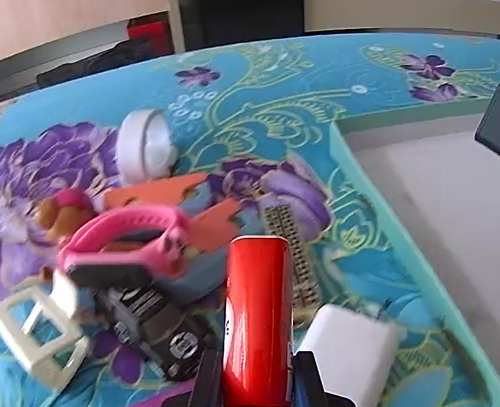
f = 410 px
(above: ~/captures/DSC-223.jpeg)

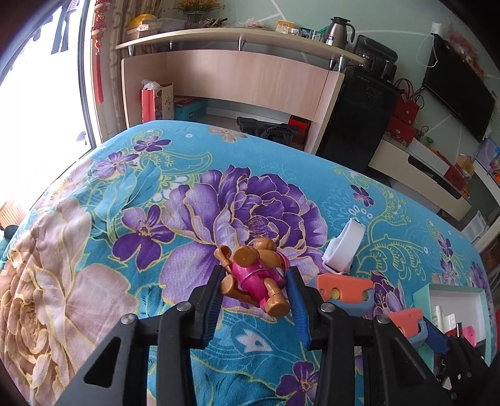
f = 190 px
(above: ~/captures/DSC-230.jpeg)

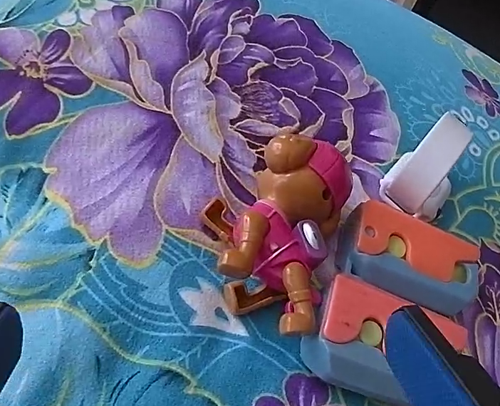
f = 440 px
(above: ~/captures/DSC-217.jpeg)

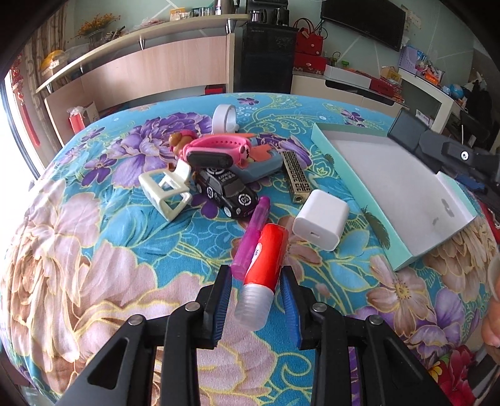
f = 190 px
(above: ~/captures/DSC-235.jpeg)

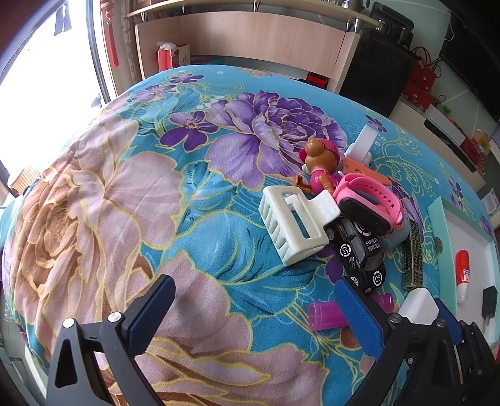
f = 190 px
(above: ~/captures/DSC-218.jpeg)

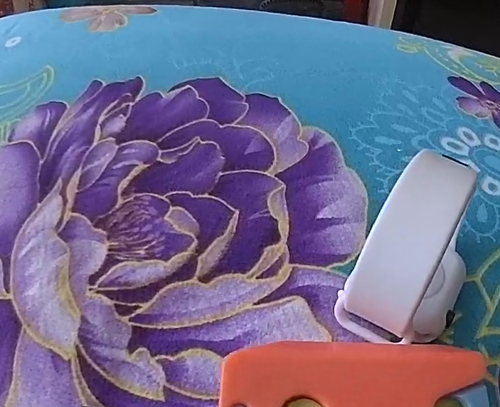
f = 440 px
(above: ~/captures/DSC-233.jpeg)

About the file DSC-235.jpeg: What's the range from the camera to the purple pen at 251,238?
0.127 m
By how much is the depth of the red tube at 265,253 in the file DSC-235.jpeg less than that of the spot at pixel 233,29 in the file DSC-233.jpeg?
0.154 m
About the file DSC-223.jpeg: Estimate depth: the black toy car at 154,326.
0.178 m
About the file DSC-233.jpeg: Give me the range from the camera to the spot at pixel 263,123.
0.196 m
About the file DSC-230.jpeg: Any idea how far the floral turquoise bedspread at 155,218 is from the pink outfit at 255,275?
0.140 m
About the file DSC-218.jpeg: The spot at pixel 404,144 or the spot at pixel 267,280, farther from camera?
the spot at pixel 404,144
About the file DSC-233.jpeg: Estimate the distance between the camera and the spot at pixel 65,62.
0.248 m
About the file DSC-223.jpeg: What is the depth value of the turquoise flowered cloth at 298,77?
0.386 m
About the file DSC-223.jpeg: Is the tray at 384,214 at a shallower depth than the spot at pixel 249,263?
no
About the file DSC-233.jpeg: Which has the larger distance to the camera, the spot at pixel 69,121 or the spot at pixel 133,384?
the spot at pixel 69,121
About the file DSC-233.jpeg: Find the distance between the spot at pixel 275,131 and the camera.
0.192 m
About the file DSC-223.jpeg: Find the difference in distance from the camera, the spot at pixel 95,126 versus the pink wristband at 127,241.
0.135 m
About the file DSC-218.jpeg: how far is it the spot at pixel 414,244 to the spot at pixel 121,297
0.269 m
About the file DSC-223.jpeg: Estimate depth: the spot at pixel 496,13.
1.371 m
